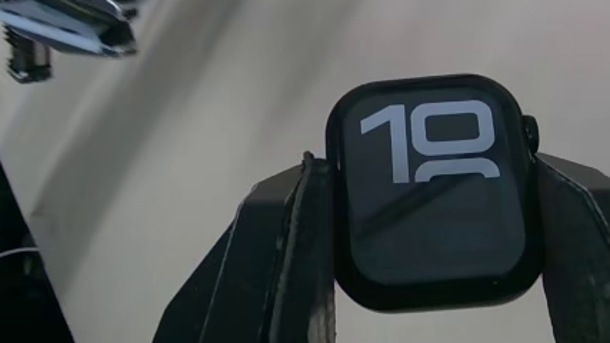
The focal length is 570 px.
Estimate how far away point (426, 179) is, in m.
0.093
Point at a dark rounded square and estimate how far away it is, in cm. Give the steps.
Position in the image: (432, 160)
Edge pixels: (426, 79), (442, 306)
Size in the image = √((442 - 426)² + (306 - 79)²) = 228 px
Actual size ≈ 3.9 cm
Depth = focal length · actual size / size in the image = 570 · 3.9 / 228 = 9.8 cm
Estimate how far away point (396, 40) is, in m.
0.221
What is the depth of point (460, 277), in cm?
8.6
